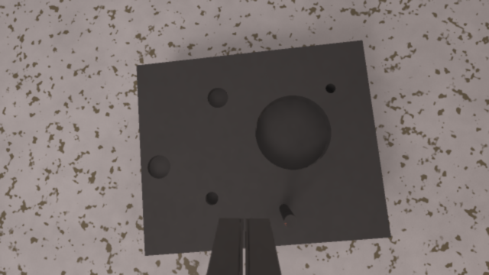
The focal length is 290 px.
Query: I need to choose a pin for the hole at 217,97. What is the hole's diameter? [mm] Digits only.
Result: 15
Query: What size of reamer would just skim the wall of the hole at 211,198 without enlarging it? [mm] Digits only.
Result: 9
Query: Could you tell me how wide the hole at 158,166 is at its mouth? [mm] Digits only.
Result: 17
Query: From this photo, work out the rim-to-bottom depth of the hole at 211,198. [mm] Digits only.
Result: 6
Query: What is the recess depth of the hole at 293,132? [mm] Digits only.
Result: 12
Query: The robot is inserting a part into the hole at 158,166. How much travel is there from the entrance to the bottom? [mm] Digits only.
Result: 4
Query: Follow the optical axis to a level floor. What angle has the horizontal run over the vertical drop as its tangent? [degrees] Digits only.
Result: 8
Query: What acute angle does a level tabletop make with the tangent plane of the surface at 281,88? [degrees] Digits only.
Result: 0
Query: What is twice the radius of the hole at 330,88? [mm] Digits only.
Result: 7
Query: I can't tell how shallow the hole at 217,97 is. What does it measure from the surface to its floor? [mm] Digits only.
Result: 5
